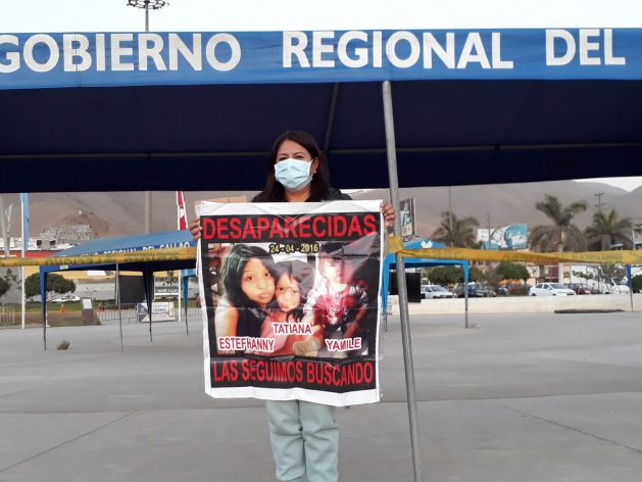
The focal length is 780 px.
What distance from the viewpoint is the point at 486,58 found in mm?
4504

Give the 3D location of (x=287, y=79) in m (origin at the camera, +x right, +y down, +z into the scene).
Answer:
(-0.19, -0.93, 4.50)

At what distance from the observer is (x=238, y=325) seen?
13.3 feet

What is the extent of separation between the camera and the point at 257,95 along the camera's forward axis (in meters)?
5.86

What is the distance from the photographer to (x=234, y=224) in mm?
4059

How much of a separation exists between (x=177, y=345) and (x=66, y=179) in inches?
462

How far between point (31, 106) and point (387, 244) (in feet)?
10.2

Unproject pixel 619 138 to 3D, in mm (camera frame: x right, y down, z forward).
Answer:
(2679, -922, 7035)

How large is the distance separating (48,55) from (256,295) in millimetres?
1847

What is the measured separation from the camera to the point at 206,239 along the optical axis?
4.07m

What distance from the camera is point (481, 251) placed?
5.19m

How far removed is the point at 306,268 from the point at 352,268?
24 centimetres

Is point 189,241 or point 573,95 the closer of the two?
point 573,95

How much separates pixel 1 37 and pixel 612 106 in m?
4.47

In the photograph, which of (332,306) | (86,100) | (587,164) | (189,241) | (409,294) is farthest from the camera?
(409,294)

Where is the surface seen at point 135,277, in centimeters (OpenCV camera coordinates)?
(-663, 129, 2792)

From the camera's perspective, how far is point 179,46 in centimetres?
447

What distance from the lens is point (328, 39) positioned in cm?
449

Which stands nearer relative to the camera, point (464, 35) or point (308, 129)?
point (464, 35)

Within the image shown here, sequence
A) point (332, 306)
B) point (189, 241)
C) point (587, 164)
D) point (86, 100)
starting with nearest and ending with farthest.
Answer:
point (332, 306) → point (86, 100) → point (587, 164) → point (189, 241)

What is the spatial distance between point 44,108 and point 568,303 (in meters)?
35.3

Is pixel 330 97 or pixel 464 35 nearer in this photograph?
pixel 464 35

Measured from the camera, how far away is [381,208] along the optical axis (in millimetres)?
4070
